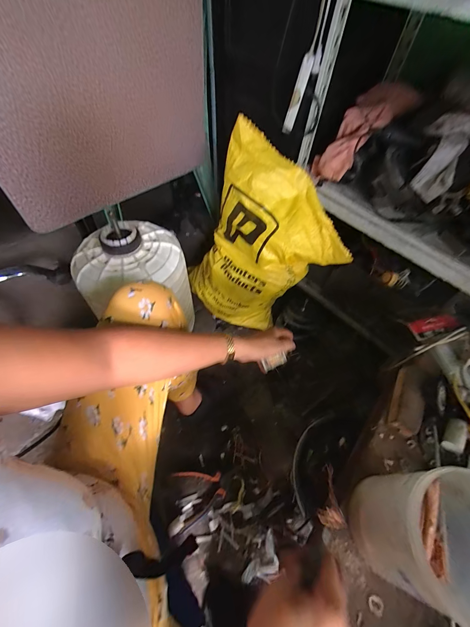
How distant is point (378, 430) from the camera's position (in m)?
0.468

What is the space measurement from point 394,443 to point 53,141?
911 millimetres

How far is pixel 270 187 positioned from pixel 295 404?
626mm

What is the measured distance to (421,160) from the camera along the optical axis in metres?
0.581

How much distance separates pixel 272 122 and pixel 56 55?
1.410 ft

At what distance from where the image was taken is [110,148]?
0.659 meters

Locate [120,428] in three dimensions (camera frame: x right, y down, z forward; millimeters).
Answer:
(-175, 175, 395)

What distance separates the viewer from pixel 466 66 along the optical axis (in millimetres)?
568

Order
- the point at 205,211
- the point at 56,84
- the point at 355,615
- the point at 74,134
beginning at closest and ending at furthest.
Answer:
the point at 355,615, the point at 56,84, the point at 74,134, the point at 205,211

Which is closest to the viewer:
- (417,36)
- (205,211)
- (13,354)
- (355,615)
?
(13,354)

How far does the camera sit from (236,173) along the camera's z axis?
0.651 metres

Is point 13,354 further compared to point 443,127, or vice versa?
point 443,127

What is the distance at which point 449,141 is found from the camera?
0.539 m

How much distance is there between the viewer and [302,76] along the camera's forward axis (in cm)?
55.1

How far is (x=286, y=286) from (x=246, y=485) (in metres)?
0.556

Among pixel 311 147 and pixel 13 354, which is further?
pixel 311 147

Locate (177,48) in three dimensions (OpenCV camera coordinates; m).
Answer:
(-0.137, -0.628, 0.615)

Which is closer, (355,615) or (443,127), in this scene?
(355,615)

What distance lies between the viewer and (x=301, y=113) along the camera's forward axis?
0.611 m

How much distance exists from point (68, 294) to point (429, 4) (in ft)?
3.986

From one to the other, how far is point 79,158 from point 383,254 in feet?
2.814

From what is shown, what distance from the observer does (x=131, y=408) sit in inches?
15.99

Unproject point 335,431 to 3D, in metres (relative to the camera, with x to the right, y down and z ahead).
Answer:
(0.256, 0.302, 0.663)
